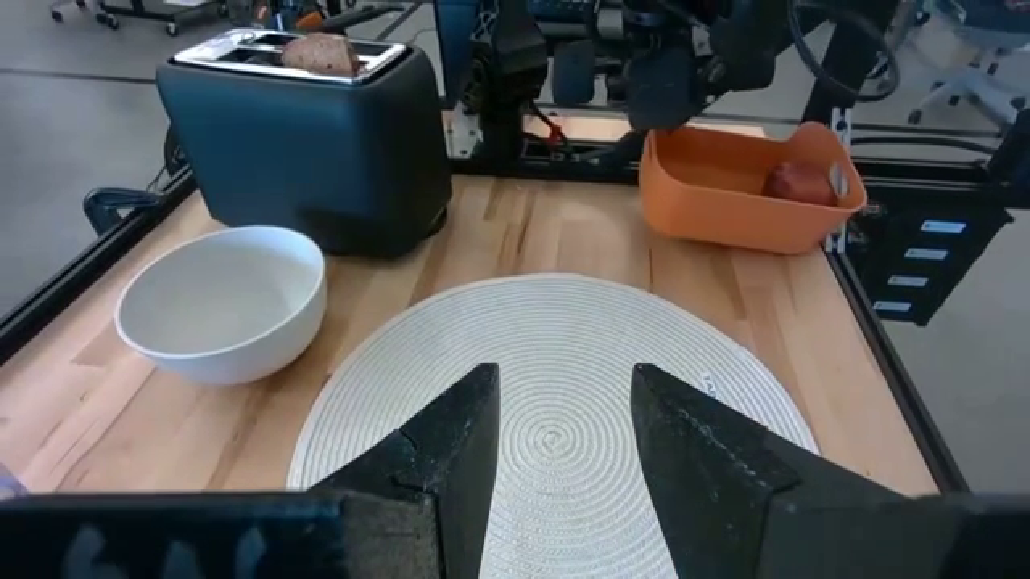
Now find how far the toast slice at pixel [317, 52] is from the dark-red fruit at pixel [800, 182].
0.484 m
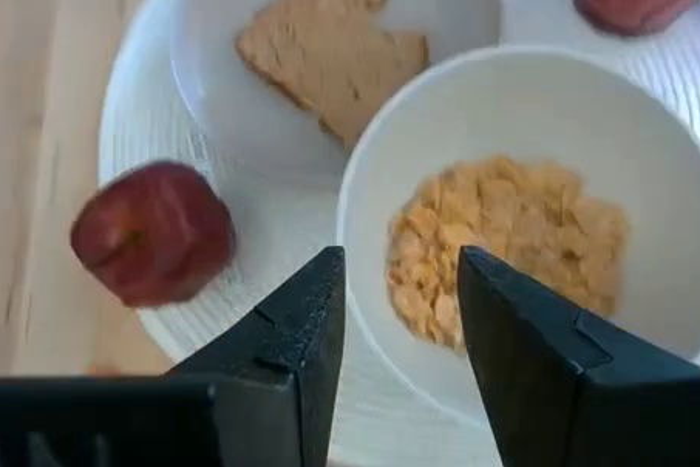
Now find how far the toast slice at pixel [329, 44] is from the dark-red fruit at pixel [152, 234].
0.142 m
